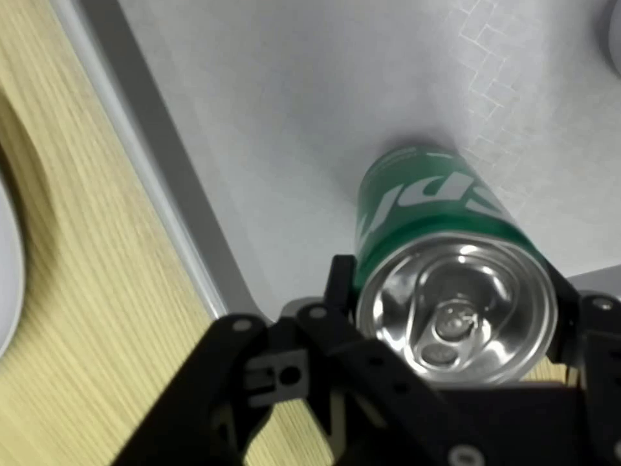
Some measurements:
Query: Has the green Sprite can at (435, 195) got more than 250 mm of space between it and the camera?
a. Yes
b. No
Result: b
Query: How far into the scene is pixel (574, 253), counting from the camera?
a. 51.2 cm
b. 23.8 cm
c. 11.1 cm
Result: b
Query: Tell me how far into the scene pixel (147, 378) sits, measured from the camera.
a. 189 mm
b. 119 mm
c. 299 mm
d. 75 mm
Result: c
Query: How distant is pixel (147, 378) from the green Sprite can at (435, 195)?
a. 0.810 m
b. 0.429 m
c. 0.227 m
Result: c
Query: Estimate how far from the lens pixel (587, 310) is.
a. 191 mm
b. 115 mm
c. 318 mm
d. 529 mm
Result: b
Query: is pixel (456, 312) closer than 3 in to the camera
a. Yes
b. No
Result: b
